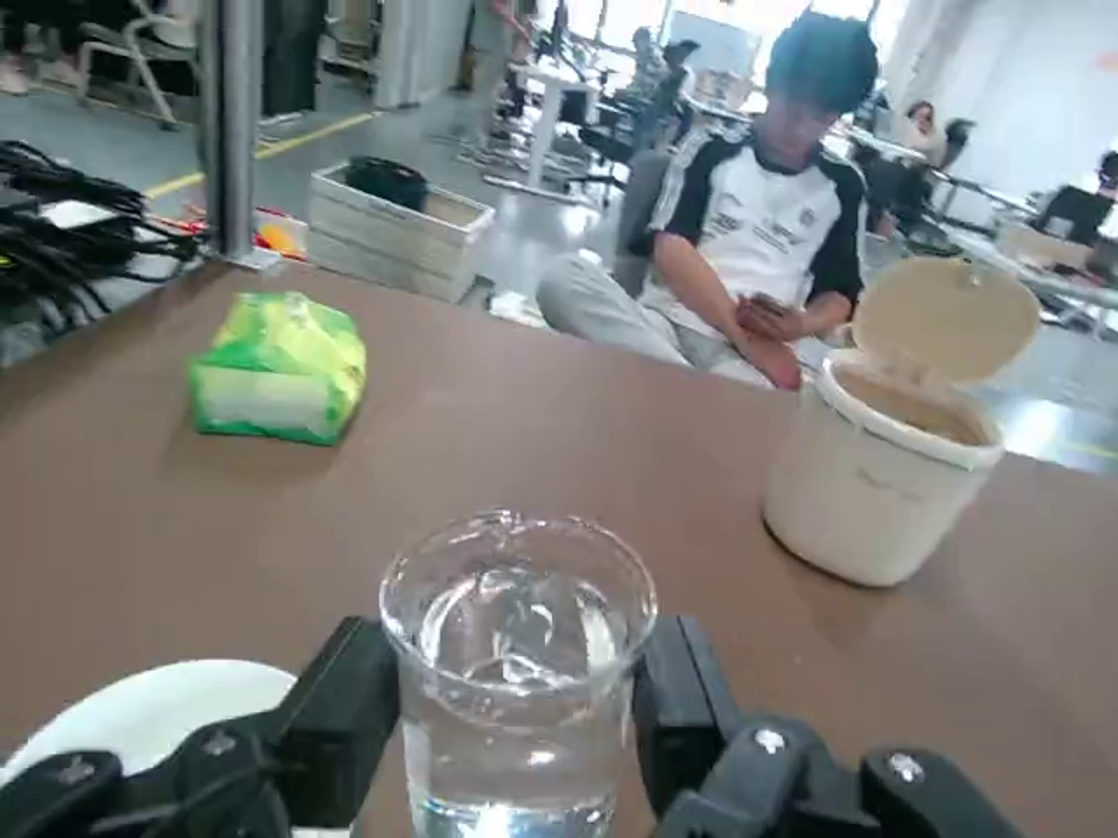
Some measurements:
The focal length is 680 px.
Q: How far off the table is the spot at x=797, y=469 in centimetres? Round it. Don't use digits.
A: six centimetres
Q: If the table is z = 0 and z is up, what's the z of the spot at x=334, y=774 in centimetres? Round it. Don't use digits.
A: twenty centimetres
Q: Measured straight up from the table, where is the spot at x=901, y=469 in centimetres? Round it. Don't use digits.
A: eleven centimetres
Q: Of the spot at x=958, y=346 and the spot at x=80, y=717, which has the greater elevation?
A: the spot at x=958, y=346
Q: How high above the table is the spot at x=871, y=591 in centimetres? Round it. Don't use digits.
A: zero centimetres
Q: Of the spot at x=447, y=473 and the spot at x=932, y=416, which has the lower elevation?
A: the spot at x=447, y=473
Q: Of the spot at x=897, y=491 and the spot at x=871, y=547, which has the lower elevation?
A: the spot at x=871, y=547
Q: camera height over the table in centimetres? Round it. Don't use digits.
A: thirty-one centimetres
